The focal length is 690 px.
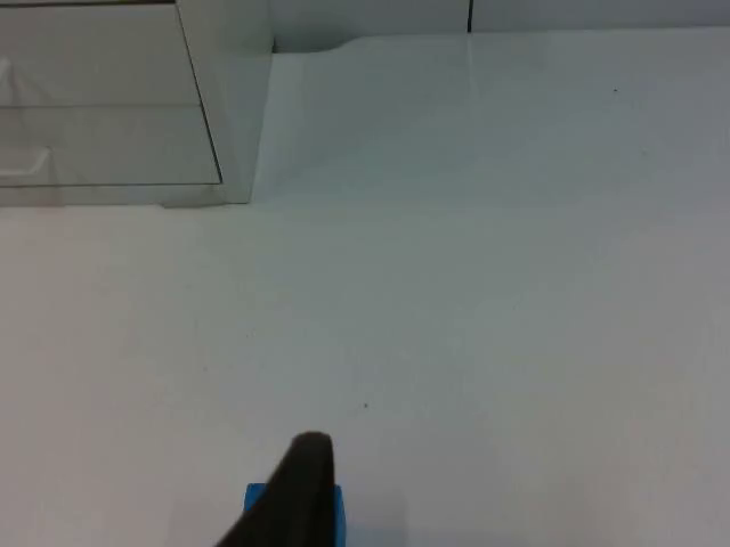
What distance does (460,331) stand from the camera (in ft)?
1.59

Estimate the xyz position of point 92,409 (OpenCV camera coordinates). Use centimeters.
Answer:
(-17.5, 7.5, 45.3)

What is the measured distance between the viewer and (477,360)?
0.47 meters

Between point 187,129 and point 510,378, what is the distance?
0.970 ft

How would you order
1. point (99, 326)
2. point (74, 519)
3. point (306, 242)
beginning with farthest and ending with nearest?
1. point (306, 242)
2. point (99, 326)
3. point (74, 519)

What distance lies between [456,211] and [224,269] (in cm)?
19.1

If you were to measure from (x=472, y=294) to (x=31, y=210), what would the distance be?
36.8 cm

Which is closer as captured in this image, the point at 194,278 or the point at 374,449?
the point at 374,449

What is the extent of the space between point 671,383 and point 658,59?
0.39m

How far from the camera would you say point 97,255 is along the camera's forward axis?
1.783ft

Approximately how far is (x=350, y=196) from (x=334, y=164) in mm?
44

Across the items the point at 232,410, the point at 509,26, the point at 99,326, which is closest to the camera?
the point at 232,410

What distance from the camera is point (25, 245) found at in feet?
1.81

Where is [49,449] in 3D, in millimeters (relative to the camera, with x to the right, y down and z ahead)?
(-195, 97, 436)

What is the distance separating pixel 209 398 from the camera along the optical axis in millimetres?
455

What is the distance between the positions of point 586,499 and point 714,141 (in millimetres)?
369

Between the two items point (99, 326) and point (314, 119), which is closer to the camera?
point (99, 326)

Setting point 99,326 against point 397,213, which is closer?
point 99,326

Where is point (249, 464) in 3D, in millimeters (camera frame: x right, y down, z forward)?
(-70, 104, 424)

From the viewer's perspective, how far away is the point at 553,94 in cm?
66.3

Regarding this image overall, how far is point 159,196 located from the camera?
0.57 meters

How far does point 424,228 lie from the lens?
0.55m

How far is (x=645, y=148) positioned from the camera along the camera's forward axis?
1.990 feet
